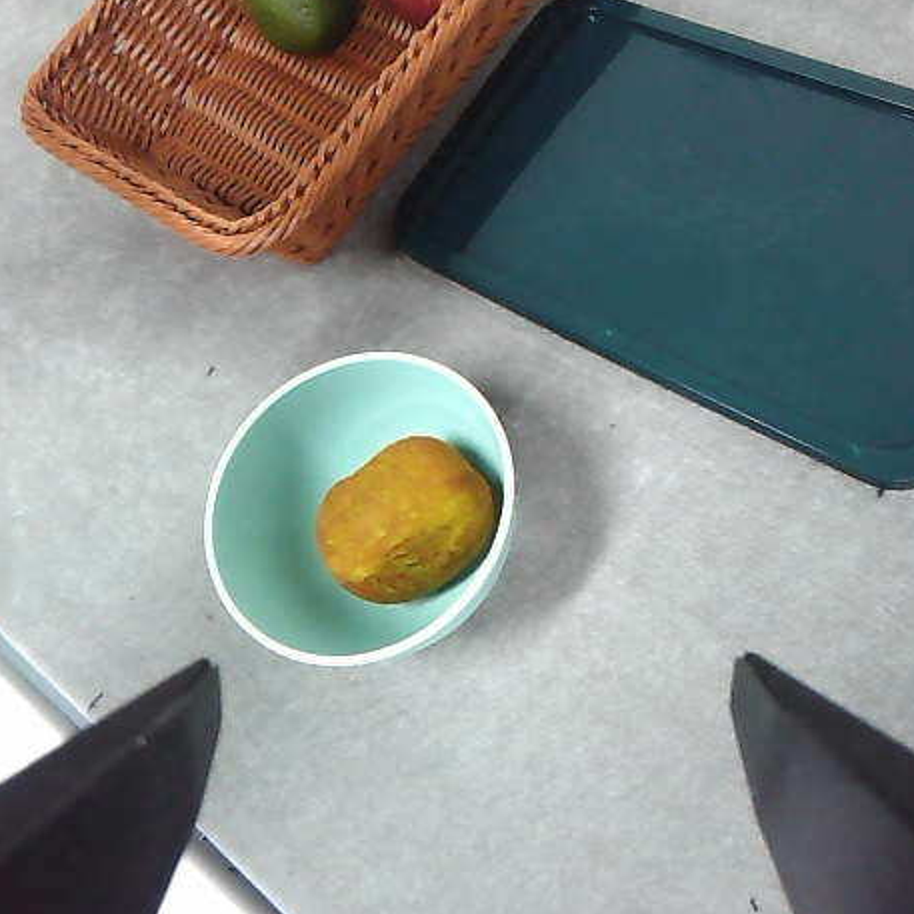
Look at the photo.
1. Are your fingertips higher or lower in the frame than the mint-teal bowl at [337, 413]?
Lower
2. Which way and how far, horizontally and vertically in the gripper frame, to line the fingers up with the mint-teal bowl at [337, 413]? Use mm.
Left 58 millimeters / down 41 millimeters
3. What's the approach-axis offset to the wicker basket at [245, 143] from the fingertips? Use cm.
40.6 centimeters
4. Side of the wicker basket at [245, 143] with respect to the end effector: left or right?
Left
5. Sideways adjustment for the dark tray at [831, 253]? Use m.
Right 0.145 meters
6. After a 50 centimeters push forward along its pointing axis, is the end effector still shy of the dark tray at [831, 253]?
No
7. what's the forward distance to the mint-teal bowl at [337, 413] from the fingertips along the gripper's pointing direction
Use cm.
25.3 centimeters
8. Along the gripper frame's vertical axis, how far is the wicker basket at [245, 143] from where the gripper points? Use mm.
Up 60 millimeters
